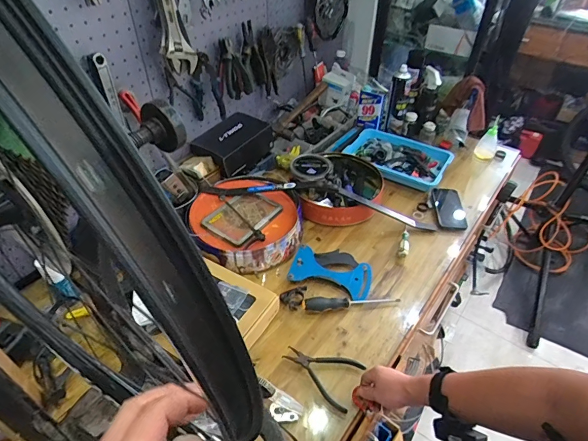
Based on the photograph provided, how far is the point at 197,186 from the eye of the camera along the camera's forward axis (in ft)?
3.495

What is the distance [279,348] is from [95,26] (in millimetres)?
764

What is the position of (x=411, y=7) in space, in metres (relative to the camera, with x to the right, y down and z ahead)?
(0.411, -0.744, 1.361)

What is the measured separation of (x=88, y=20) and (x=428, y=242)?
3.089ft

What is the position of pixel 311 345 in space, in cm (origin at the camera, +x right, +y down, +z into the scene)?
(3.9, 26.7, 81.8)

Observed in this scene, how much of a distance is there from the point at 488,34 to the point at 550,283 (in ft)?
4.365

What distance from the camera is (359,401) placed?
0.706 m

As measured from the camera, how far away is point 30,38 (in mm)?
714

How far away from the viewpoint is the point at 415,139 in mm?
1402

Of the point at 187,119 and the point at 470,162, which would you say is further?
the point at 470,162

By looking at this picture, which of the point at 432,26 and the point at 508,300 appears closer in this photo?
the point at 432,26

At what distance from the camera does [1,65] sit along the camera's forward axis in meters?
0.696

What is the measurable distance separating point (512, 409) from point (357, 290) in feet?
1.554

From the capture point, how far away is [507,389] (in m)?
0.466

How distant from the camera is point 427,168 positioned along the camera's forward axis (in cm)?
131.1

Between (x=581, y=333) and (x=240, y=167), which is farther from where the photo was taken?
(x=581, y=333)

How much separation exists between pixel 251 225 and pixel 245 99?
46.3cm

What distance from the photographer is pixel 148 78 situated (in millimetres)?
949

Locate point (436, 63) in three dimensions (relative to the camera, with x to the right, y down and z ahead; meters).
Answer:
(0.550, -0.605, 1.491)

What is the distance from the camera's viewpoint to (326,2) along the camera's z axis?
1.291 metres

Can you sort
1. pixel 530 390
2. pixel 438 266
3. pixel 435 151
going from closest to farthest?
pixel 530 390, pixel 438 266, pixel 435 151

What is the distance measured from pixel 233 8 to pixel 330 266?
2.396 feet

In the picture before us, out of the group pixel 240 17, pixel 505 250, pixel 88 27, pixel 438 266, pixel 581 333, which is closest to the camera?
pixel 88 27
